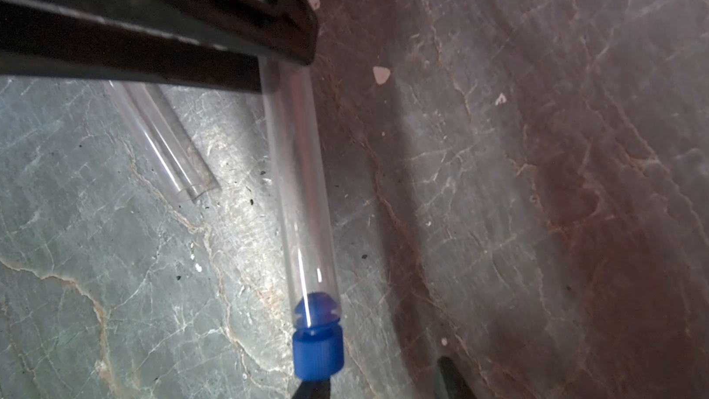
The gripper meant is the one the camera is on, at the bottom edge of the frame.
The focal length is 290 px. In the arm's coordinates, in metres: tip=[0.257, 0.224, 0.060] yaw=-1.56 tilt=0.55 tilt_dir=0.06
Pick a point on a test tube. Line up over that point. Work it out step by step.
Test tube: pixel (285, 79)
Going straight down, the gripper lands at: (382, 334)
Gap right in the picture ≈ -0.028 m
Gap up in the picture ≈ 0.087 m
Picture right, in the arm's axes = (cos(yaw), sin(yaw)) = (cos(-1.56), sin(-1.56)) = (0.011, -1.000)
Picture up, in the arm's axes = (-sin(yaw), cos(yaw)) = (1.000, 0.011)
Move = gap right · picture right + gap up · picture up = -0.028 · (0.011, -1.000) + 0.087 · (1.000, 0.011) = (0.087, 0.029) m
Target = tip + move = (0.257, 0.224) + (0.087, 0.029) = (0.344, 0.253) m
Length of the move = √(0.087² + 0.029²) = 0.092 m
Lined up to begin with (within 0.02 m)? 0.092 ≥ 0.02, so no
